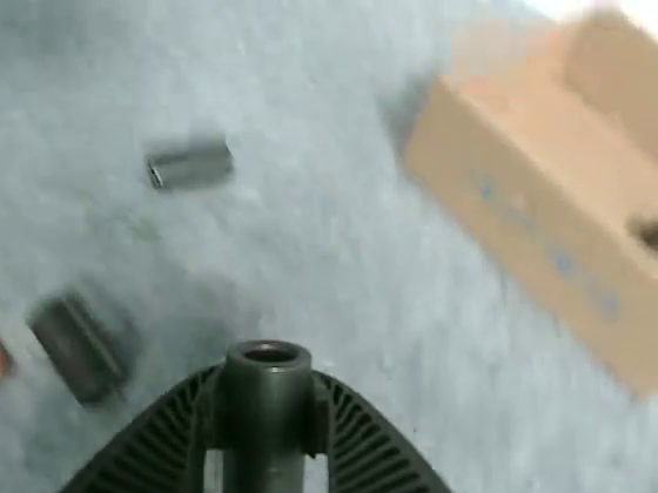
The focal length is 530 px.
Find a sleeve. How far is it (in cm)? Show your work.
Location: (264, 453)
Edges: (212, 434), (320, 426)
Size in pixels = √((320 − 212)² + (434 − 426)²) = 108 px
Actual size ≈ 2.3 cm
Depth = focal length × actual size / size in pixels = 530 × 2.3 / 108 = 11.3 cm
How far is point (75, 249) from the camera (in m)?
0.204
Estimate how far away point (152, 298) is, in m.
0.200
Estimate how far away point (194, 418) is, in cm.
10.3
